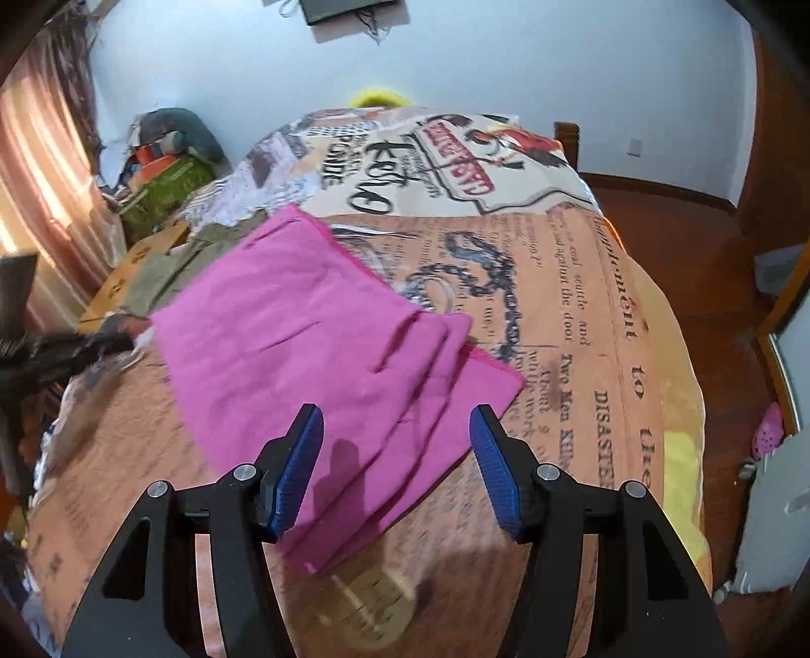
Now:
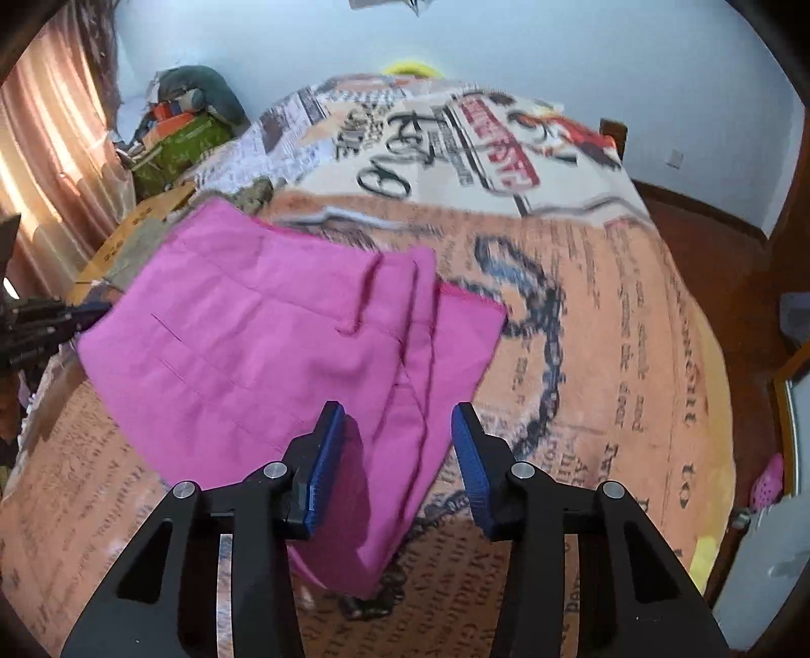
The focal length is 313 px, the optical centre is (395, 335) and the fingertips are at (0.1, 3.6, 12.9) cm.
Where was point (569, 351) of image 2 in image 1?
[522, 298]
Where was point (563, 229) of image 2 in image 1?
[512, 219]
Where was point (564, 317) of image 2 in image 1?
[515, 277]
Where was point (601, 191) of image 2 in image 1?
[544, 186]
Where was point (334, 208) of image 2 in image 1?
[333, 225]
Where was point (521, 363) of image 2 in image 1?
[487, 311]
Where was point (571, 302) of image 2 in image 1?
[520, 267]
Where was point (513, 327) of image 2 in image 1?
[479, 289]
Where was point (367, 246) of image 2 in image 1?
[364, 249]
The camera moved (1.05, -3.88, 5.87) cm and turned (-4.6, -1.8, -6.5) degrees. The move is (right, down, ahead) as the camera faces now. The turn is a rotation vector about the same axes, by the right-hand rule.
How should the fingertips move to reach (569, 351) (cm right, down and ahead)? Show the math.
Match in image 1: (522, 298)
Lens distortion: noticeable, but triangulation still works here
With the camera's turn undone = (522, 298) rotated by (4.6, 1.8, 6.5) degrees = (540, 287)
Shift in y = 287 - 351 = -64 px
Pixels from centre = 287 - 335 = -48 px
Depth = (focal length * move down - pixels from centre * move ahead) / shift = (313 * (-3.88) - (-48) * 5.87) / (-64) = (-1214.44 - (-281.76)) / (-64) = -932.68 / (-64) = 14.6 cm
Right of the camera ≈ 9.2 cm
Down from the camera ≈ 0.8 cm
Offset = (right, down, depth) - fingertips = (9.2, 0.8, 14.6) - (0.1, 3.6, 12.9) = (9.1, -2.8, 1.7) cm
Would the fingertips close on that exact spot? no
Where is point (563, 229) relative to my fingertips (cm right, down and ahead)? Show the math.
Match in image 1: (512, 219)
Lens distortion: too large to triangulate
Depth by eye ≈ 18.6 cm
Right of the camera ≈ 11.7 cm
Down from the camera ≈ -7.4 cm
Offset = (right, down, depth) - fingertips = (11.7, -7.4, 18.6) - (0.1, 3.6, 12.9) = (11.6, -11.0, 5.7) cm
Would the fingertips close on that exact spot? no
